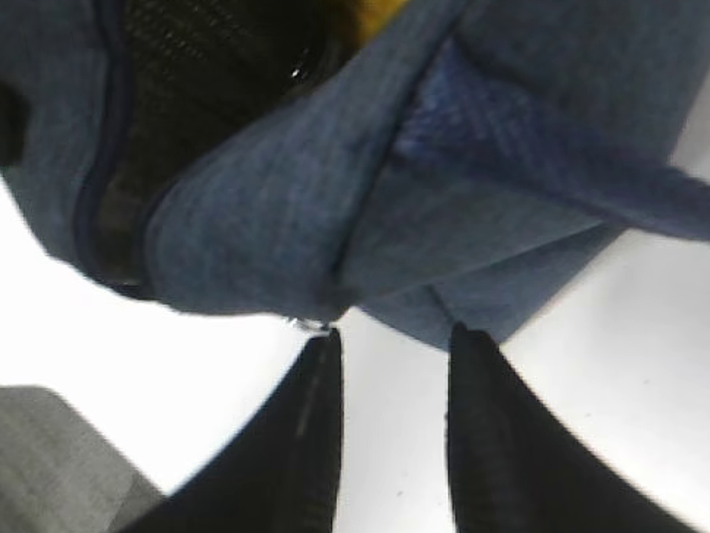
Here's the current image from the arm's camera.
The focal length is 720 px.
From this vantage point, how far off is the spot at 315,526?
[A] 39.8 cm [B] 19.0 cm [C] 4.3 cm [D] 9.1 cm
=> D
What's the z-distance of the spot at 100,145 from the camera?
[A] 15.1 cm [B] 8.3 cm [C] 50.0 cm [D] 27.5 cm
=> A
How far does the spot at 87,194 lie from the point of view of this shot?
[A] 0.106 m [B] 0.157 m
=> B
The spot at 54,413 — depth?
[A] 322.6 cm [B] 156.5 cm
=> B
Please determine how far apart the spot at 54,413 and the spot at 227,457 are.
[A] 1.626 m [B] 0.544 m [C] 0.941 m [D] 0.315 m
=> A
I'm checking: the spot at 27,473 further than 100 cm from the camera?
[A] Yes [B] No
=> A
